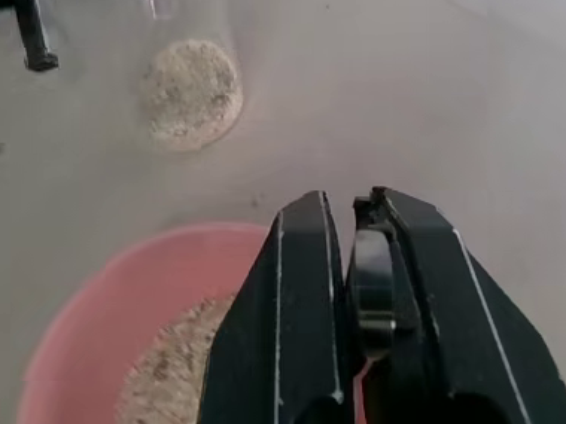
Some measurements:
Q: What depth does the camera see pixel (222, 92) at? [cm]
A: 30.5
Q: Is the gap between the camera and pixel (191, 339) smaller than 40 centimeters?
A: Yes.
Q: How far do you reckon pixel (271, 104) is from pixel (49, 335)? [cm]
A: 15.2
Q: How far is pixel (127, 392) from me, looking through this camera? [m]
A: 0.248
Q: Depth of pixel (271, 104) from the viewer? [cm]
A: 30.2
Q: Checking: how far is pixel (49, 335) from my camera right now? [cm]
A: 22.1
